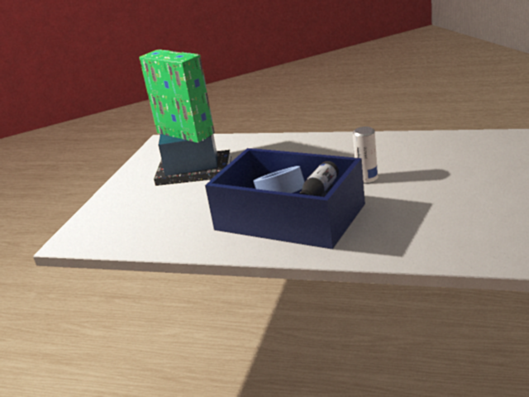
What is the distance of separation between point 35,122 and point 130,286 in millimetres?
2253

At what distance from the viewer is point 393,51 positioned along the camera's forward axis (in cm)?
499.2

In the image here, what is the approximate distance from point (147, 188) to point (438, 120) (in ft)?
7.85

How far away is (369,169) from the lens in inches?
64.53

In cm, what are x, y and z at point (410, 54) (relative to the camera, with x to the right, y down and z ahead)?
(106.3, -105.1, 488.4)

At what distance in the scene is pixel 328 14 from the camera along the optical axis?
5.08 m

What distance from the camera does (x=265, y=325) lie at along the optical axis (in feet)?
7.90

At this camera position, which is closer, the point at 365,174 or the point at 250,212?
the point at 250,212

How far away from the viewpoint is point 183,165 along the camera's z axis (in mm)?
1798

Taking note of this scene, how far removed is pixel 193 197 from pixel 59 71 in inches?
122.97

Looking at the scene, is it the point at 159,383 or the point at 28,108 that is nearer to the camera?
the point at 159,383

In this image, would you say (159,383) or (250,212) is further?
(159,383)

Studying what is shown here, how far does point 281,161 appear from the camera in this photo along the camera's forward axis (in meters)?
1.61

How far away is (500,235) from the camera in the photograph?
1.39 meters

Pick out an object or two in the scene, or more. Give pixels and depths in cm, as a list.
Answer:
- bottle (320, 179): 146.1 cm
- box (187, 155): 178.4 cm

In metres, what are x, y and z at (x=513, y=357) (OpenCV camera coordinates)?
(0.781, 0.499, 2.101)

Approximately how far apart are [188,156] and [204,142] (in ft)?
0.20

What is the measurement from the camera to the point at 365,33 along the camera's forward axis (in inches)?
207.43
